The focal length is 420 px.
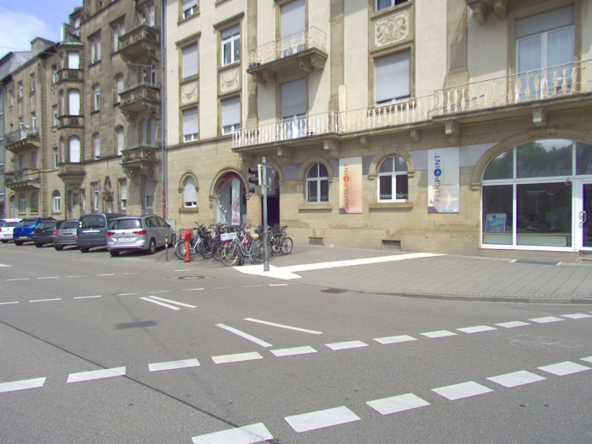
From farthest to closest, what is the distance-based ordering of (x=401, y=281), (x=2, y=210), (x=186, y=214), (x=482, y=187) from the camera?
(x=2, y=210), (x=186, y=214), (x=482, y=187), (x=401, y=281)

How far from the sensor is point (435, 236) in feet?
49.0

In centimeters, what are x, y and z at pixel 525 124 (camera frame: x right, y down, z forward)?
(715, -296, 1306)

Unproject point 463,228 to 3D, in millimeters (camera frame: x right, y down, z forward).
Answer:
(5709, 223, 14309)

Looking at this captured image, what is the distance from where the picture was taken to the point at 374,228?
1649cm

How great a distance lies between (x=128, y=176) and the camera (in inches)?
1072

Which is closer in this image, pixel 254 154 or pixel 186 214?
pixel 254 154

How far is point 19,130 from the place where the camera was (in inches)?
1625

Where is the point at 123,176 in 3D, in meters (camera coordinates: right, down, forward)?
(-11.94, -3.04, 29.02)

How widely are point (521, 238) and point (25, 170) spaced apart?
39183mm

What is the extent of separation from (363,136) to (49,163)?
32.4 metres

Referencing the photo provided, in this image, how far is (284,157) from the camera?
61.7ft

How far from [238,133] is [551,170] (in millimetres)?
13161

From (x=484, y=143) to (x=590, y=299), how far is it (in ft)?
23.7

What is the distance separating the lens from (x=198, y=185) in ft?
77.4

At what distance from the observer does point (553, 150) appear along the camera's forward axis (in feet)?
42.0

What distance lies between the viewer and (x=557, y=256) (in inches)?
496

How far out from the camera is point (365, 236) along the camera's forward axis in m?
16.8

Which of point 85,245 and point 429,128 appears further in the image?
point 85,245

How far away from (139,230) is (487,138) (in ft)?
43.8

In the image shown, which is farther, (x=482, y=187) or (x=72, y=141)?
(x=72, y=141)

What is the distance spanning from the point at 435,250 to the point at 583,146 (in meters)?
5.37

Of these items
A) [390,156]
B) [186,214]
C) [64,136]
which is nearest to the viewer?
[390,156]
